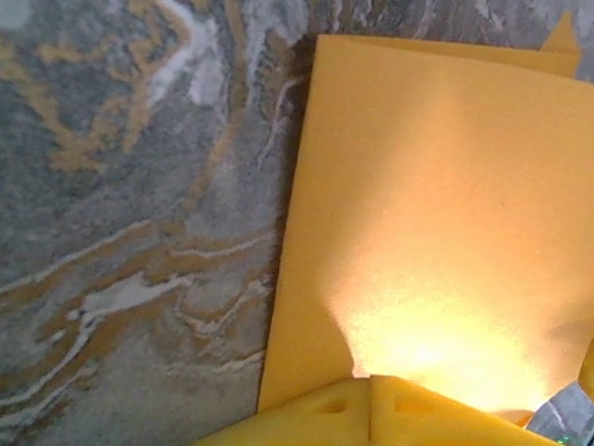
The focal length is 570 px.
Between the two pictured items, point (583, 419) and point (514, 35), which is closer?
point (514, 35)

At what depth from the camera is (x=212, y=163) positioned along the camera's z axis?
0.06 meters

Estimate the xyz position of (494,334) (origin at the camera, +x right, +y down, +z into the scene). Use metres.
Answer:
(0.039, 0.022, 0.110)

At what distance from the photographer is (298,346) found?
0.258 ft

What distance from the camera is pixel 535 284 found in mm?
109

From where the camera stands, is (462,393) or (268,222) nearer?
(268,222)

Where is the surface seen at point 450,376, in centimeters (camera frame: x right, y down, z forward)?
(3.0, 3.0, 10.9)

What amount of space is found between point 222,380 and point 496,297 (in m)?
0.06

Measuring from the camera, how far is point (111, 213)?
0.05m

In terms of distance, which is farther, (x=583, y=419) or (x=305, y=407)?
(x=583, y=419)

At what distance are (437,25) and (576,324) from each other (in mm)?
80

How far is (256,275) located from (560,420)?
0.861 feet

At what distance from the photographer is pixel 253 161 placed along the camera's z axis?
6.2 centimetres

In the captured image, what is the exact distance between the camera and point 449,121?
3.02 inches

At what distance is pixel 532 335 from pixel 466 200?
0.05 m

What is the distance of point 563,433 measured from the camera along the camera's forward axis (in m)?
0.30

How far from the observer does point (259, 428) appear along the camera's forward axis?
0.246 feet

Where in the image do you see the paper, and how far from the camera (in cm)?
(494, 223), 9.4 cm
